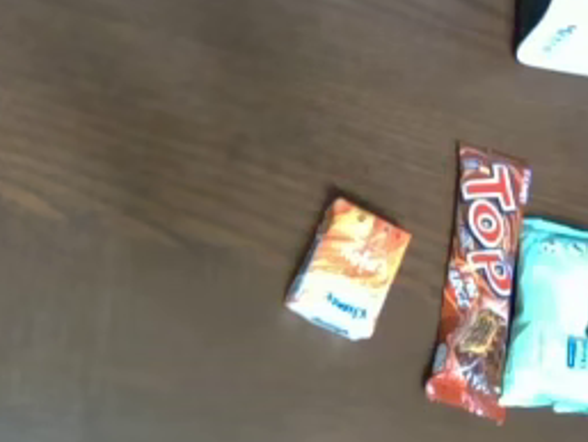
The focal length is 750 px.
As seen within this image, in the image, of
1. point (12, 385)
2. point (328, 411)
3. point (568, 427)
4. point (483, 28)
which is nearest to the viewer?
point (12, 385)

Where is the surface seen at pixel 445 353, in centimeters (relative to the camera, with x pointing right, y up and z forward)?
(9.3, -8.4, 48.8)

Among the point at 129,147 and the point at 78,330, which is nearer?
the point at 78,330

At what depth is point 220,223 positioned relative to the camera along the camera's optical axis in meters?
0.48

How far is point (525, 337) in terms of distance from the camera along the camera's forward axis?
0.49 metres

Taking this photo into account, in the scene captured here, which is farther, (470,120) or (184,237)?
(470,120)

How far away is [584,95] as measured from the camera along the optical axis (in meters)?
0.58

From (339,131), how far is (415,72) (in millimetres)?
72

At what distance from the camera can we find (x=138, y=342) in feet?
1.48

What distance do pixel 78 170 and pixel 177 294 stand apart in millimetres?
102

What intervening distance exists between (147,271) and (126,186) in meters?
0.06

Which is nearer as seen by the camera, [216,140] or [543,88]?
[216,140]

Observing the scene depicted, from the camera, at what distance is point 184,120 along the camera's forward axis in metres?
0.50

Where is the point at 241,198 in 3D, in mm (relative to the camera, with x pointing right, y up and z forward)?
(-36, 15, 493)

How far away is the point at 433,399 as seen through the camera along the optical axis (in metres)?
0.49

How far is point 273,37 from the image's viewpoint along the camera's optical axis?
52.9cm

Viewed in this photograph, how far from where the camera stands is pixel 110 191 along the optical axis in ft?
1.54

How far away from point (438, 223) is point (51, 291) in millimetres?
261

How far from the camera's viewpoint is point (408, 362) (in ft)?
1.63

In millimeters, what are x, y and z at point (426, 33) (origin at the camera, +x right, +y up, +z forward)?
(89, 130, 562)

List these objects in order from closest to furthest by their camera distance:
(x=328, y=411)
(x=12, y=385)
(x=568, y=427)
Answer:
(x=12, y=385) < (x=328, y=411) < (x=568, y=427)

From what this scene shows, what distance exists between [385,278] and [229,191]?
0.11m

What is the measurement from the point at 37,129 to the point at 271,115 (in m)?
0.15
